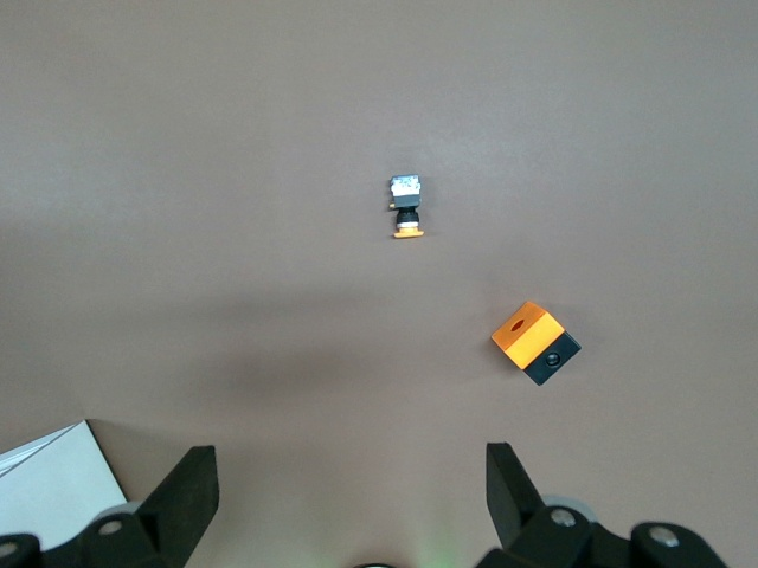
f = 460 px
(1) How far off is the yellow-capped button at (408, 208) from whoever took this picture?
1) 1145 millimetres
2) 414 millimetres
3) 581 millimetres
4) 816 millimetres
Solution: 3
(2) How far across, left or right, is the orange cube at (537, 342) from the jaws?
1) right: 202 millimetres
2) left: 202 millimetres
Solution: 1
(3) How far laterally do the gripper fingers have to travel to be aligned with the yellow-capped button at (408, 208)?
1) right: 48 millimetres
2) left: 48 millimetres
Solution: 1
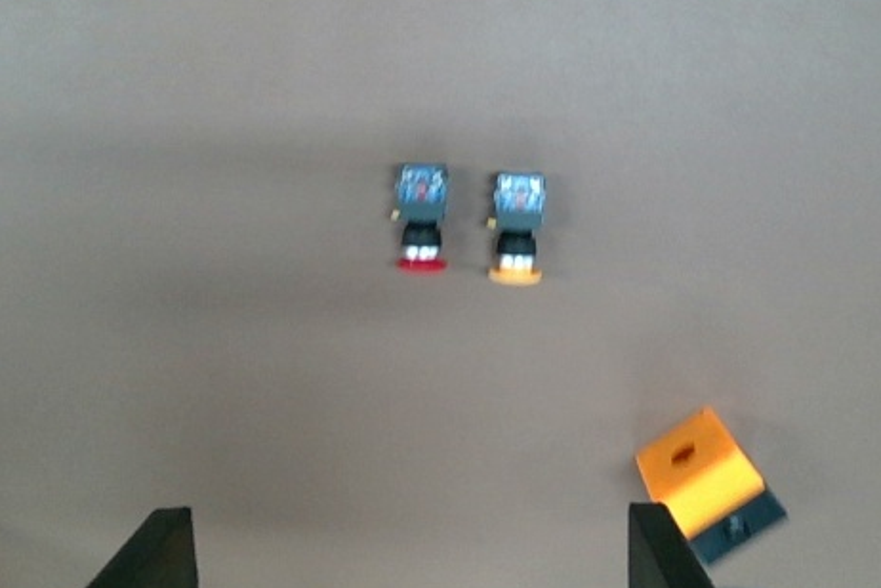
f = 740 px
(4) How far off is the button at (420, 218) from whoever took this picture?
1) 525 millimetres
2) 1058 millimetres
Solution: 1
